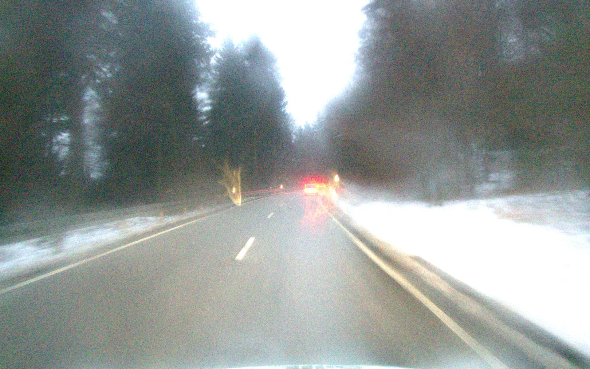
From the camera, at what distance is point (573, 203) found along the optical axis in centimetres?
1409

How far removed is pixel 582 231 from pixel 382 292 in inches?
211

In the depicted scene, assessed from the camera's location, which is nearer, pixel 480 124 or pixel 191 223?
pixel 191 223

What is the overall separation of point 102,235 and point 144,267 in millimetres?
7190

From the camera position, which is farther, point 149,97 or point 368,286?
point 149,97

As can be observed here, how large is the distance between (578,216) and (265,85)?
2054 inches

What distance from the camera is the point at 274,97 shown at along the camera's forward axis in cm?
6063

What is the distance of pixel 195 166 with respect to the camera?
1707 inches

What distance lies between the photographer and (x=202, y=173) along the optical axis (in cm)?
4346

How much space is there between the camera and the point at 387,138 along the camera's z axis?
33564 mm

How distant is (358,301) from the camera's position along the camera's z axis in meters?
6.69

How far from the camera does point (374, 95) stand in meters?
34.4

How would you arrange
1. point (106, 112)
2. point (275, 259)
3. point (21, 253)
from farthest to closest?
point (106, 112)
point (21, 253)
point (275, 259)

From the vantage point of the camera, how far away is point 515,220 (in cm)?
1272

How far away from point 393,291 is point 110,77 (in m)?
24.4

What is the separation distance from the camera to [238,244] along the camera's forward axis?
12.6 metres

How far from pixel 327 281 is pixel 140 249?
5505mm

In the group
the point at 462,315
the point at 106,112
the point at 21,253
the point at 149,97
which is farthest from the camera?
the point at 149,97

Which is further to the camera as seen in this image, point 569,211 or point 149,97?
point 149,97

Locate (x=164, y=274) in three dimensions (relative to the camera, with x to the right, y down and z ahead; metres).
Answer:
(-2.27, 1.48, 8.36)

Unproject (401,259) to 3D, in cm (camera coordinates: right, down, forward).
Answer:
(209, 155, 1024)

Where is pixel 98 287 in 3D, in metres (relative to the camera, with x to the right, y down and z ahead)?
(-3.00, 1.50, 7.40)

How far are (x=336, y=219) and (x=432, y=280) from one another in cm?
1374
